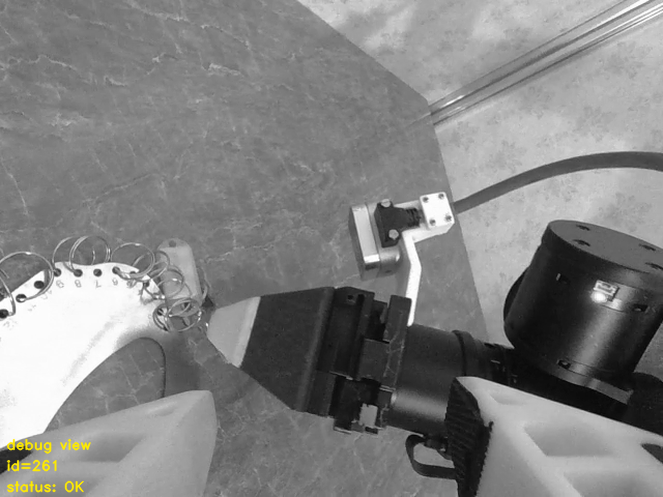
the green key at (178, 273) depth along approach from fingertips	0.15 metres
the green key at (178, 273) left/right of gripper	Left
